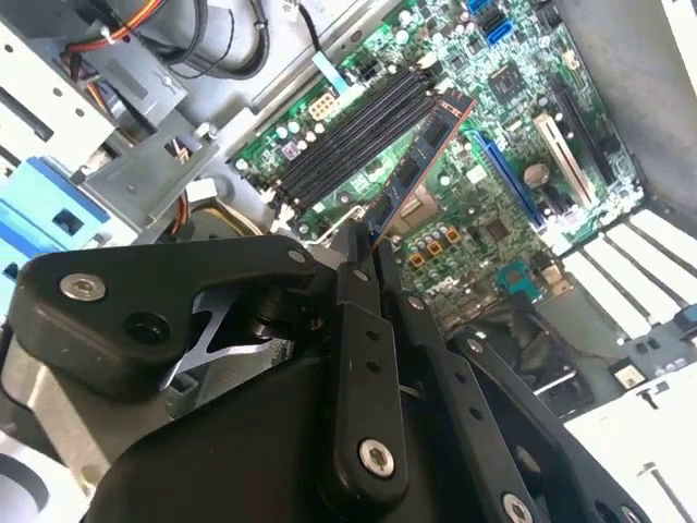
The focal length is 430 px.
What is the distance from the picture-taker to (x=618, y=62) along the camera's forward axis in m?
0.266

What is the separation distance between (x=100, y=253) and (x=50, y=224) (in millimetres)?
144

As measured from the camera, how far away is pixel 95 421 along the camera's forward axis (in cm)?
6.3

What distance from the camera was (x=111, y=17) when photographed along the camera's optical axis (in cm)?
24.6

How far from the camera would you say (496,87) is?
310mm

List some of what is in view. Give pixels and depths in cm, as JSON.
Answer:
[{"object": "ram", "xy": [419, 163], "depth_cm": 14.4}]

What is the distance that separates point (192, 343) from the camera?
9.0 cm

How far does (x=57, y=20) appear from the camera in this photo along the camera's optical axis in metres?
0.235

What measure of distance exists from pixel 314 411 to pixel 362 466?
0.017 meters

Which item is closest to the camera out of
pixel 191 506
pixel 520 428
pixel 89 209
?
pixel 191 506

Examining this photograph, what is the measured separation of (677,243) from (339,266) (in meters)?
0.315

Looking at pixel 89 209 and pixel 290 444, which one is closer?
pixel 290 444

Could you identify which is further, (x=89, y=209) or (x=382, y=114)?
(x=382, y=114)

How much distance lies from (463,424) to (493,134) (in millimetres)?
296

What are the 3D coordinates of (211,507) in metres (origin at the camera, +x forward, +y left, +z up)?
(0.054, 0.017, -0.031)

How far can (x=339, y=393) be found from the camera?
0.071m

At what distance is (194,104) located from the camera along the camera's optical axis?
0.325 meters

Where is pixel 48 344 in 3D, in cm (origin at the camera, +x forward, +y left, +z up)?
(6.5, 4.6, -1.3)
